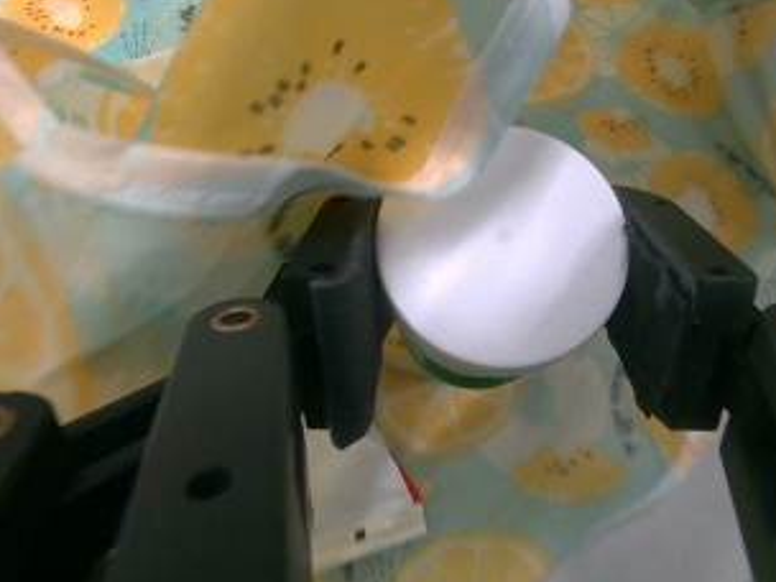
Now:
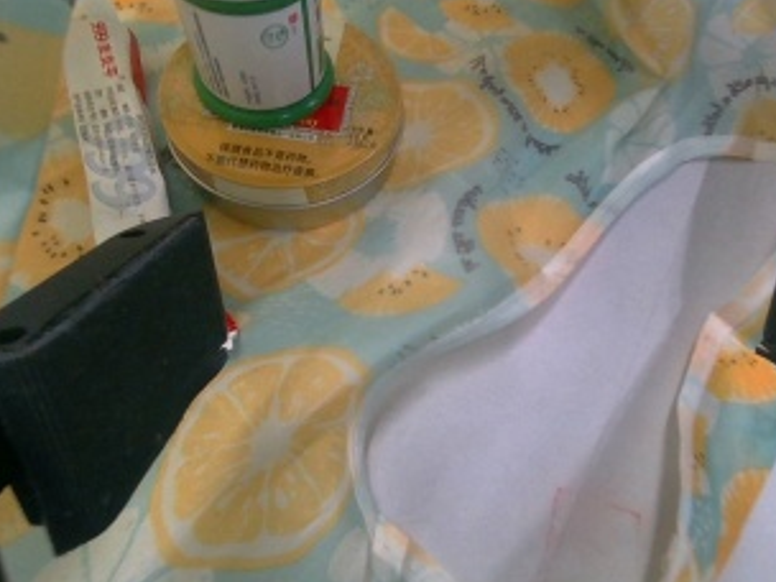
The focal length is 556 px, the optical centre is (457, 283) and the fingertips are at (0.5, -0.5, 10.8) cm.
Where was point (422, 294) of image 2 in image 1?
[589, 479]
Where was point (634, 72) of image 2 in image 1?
[775, 199]
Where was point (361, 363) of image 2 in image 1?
[545, 556]
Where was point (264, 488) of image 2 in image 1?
out of view
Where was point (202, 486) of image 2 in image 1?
out of view
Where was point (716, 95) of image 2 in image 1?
out of view
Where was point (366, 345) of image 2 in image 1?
[547, 537]
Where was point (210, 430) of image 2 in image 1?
out of view
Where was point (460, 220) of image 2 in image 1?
[617, 396]
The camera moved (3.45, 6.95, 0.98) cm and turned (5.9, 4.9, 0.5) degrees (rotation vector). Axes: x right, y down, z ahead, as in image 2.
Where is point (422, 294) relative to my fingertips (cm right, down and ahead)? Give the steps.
Match in image 1: (589, 479)
Lens distortion: small
Corrected for the turn = (589, 479) rotated by (-5.9, -4.9, -0.5) degrees = (546, 541)
Disparity in y = 541 - 294 = 247 px
Pixels from centre = 541 - 283 = 258 px
Depth = (focal length × move down - pixels from centre × move ahead) / disparity = (556 × 6.95 - 258 × 0.98) / 247 = (3864.2 - 252.84) / 247 = 3611.36 / 247 = 14.6 cm
Right of the camera = (x - centre x) × depth / focal length = (422 - 457) × 14.6 / 556 = -0.9 cm
Down from the camera = (y - centre y) × depth / focal length = (294 - 283) × 14.6 / 556 = 0.3 cm
From the fingertips = (right, down, depth) - fingertips = (-0.9, 0.3, 14.6) - (0.5, -0.5, 10.8) = (-1.4, 0.8, 3.8) cm
Would closing now pinch that exact spot? no
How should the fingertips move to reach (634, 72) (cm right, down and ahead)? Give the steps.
Match in image 1: (775, 199)
Lens distortion: small
Corrected for the turn = (775, 199) rotated by (-5.9, -4.9, -0.5) degrees = (711, 257)
Disparity in y = 257 - 72 = 185 px
Pixels from centre = 257 - 283 = -26 px
Depth = (focal length × move down - pixels from centre × move ahead) / disparity = (556 × 6.95 - (-26) × 0.98) / 185 = (3864.2 - (-25.48)) / 185 = 3889.68 / 185 = 21.0 cm
Right of the camera = (x - centre x) × depth / focal length = (634 - 457) × 21.0 / 556 = 6.7 cm
Down from the camera = (y - centre y) × depth / focal length = (72 - 283) × 21.0 / 556 = -8.0 cm
From the fingertips = (right, down, depth) - fingertips = (6.7, -8.0, 21.0) - (0.5, -0.5, 10.8) = (6.2, -7.5, 10.2) cm
Would closing now pinch that exact spot? no
